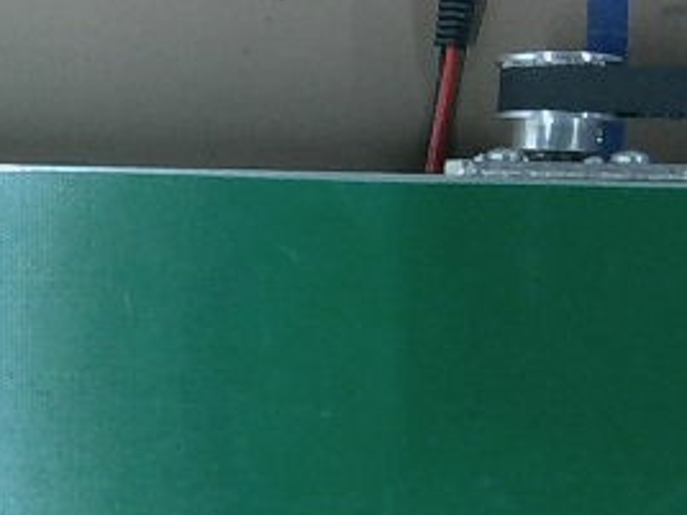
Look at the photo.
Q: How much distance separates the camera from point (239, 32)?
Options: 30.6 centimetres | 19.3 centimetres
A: 30.6 centimetres
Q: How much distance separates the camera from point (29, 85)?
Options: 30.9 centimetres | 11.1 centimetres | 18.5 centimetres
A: 30.9 centimetres
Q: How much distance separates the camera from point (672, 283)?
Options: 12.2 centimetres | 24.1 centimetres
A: 24.1 centimetres
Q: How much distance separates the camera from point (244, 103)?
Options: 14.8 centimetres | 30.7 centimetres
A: 30.7 centimetres
